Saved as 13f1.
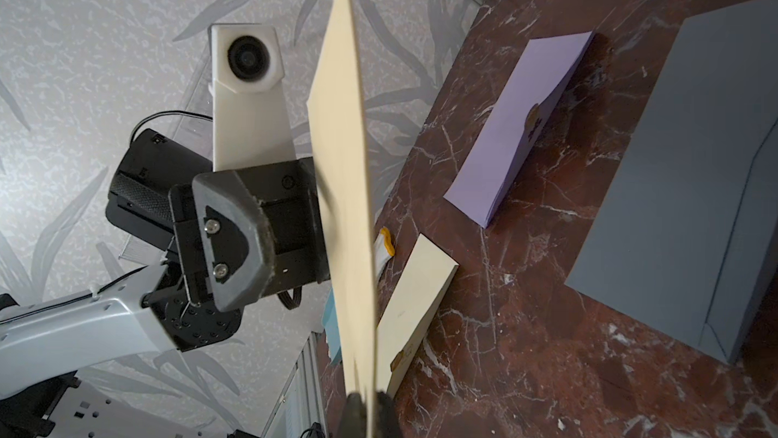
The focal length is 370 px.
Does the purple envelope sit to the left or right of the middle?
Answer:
Right
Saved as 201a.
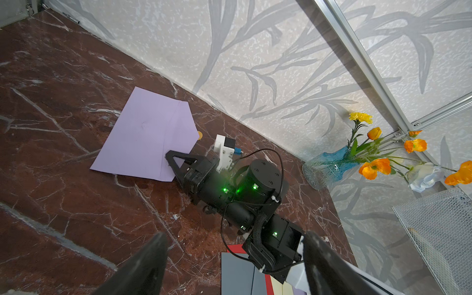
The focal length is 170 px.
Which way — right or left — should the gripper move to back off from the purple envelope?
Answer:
Right
